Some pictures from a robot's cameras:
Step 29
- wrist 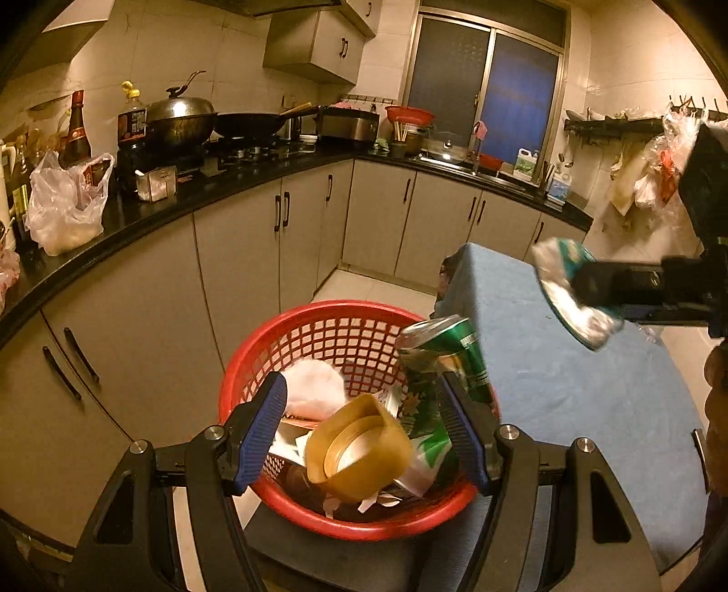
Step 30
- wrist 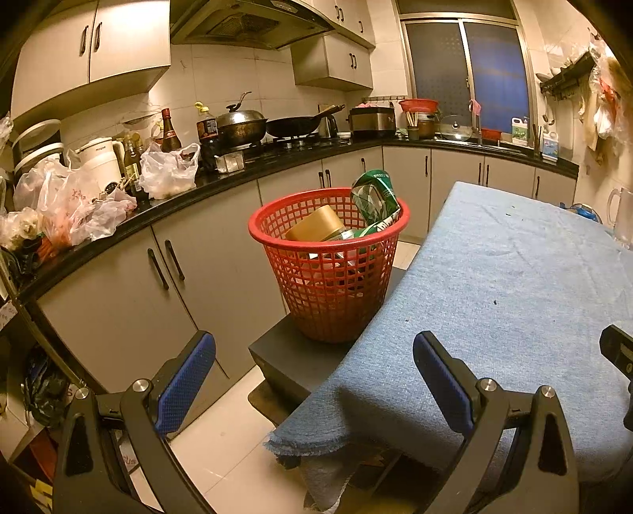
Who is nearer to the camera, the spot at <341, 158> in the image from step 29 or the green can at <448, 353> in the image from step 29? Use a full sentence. Of the spot at <341, 158> in the image from step 29 and the green can at <448, 353> in the image from step 29, the lower depth value goes to the green can at <448, 353> in the image from step 29.
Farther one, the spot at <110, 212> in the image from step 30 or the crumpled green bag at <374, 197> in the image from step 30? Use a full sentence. Depth comparison of the spot at <110, 212> in the image from step 30 and the crumpled green bag at <374, 197> in the image from step 30: the farther is the spot at <110, 212> in the image from step 30.
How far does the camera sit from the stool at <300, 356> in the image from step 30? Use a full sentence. The camera's distance to the stool at <300, 356> in the image from step 30 comes out to 33.4 centimetres.
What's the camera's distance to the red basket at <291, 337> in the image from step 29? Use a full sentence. The image puts the red basket at <291, 337> in the image from step 29 at a depth of 24.7 centimetres.
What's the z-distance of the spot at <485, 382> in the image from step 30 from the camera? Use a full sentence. The distance from the camera to the spot at <485, 382> in the image from step 30 is 6.3 centimetres.
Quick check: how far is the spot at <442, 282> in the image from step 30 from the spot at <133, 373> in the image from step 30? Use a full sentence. The 3D distance between the spot at <442, 282> in the image from step 30 and the spot at <133, 373> in the image from step 30 comes to 80.4 centimetres.
